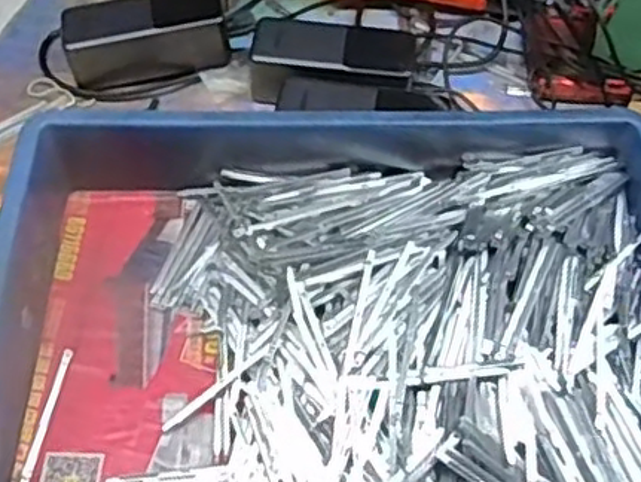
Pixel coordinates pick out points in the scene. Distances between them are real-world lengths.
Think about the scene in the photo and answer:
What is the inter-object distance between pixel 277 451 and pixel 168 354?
0.335ft

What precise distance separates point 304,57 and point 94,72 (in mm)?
174

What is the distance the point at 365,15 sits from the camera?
0.751 m

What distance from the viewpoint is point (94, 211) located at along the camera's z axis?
61.8 centimetres

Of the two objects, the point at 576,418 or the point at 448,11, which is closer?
the point at 576,418

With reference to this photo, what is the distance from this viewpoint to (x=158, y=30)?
26.19 inches

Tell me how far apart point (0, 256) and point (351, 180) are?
240mm

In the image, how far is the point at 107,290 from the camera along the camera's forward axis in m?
0.585

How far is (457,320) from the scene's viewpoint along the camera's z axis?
0.540 m

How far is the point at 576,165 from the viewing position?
601 mm

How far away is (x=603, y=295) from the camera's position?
55.5cm

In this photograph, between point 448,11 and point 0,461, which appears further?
point 448,11

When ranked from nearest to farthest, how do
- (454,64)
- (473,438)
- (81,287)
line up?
(473,438)
(81,287)
(454,64)

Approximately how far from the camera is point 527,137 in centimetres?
59.9

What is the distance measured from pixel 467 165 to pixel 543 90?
5.13 inches

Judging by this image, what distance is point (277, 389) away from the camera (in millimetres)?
527

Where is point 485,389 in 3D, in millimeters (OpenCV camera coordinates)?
(98, 87, 512)

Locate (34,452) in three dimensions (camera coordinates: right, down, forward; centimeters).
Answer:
(-16.9, 12.5, 51.9)

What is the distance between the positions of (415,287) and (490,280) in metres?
0.049

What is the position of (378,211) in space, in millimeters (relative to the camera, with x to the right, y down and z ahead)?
(40, -20, 588)

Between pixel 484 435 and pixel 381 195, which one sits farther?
pixel 381 195

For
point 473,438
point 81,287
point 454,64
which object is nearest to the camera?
point 473,438
